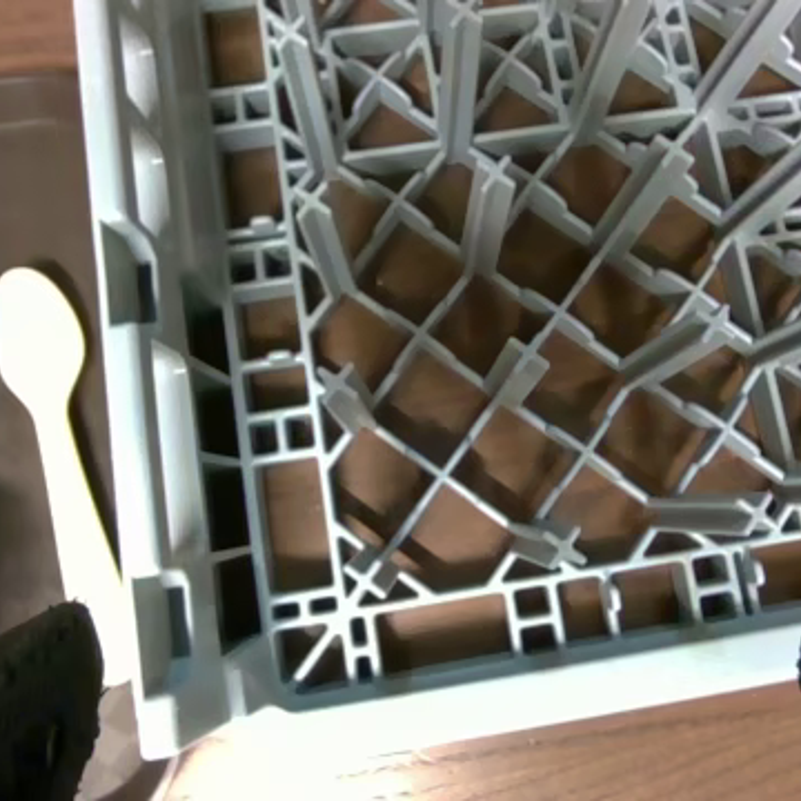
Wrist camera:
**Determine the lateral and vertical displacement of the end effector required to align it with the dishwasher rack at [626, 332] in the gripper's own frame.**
7.4cm to the right, then 2.7cm down

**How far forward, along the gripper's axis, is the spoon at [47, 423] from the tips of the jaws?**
17.1cm

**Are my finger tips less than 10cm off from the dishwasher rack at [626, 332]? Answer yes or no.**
No

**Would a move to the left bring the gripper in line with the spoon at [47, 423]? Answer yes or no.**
Yes

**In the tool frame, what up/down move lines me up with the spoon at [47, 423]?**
5.1cm down

